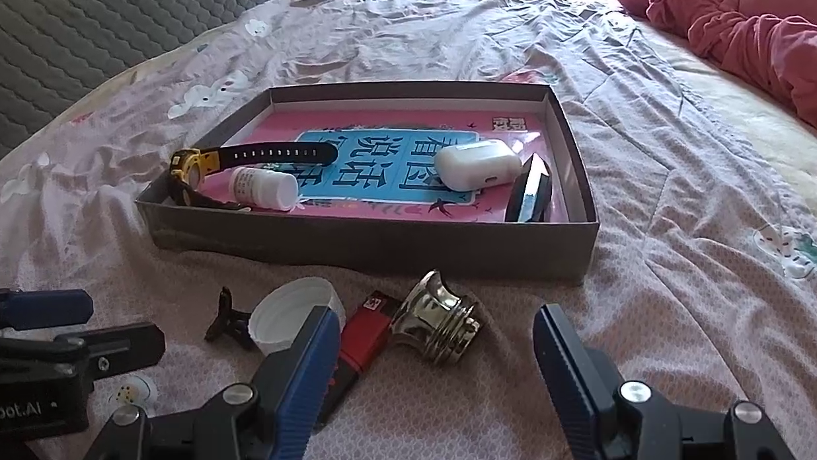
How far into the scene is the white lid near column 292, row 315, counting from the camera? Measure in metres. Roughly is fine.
approximately 0.19 metres

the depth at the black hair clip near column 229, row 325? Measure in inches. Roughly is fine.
approximately 7 inches

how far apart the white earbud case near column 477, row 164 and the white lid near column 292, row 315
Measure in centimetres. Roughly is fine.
approximately 15 centimetres

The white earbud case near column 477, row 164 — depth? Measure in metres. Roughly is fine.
approximately 0.27 metres

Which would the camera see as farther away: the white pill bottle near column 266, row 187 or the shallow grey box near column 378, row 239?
the white pill bottle

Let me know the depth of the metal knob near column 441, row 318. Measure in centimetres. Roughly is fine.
approximately 17 centimetres

